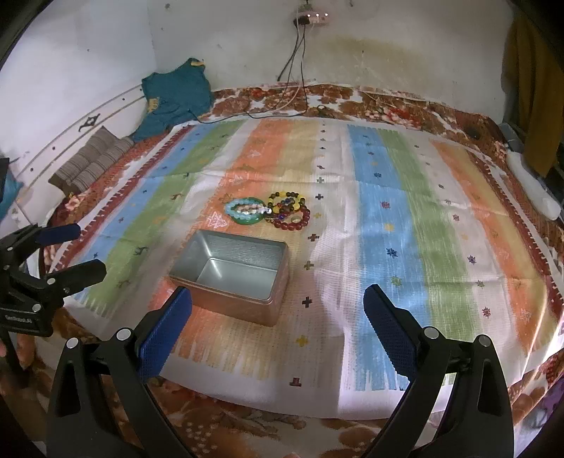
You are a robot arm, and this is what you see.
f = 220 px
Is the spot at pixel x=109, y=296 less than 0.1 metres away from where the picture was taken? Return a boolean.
False

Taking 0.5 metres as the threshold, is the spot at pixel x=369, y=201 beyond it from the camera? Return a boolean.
False

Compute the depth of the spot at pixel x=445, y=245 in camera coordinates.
The spot at pixel x=445, y=245 sits about 0.332 metres away.

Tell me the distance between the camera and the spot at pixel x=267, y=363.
It's 0.224 metres away.

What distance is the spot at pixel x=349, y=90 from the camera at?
It's 0.845 metres away.

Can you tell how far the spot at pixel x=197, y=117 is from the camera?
It's about 0.860 metres away.

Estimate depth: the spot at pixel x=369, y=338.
It's about 0.241 metres away.

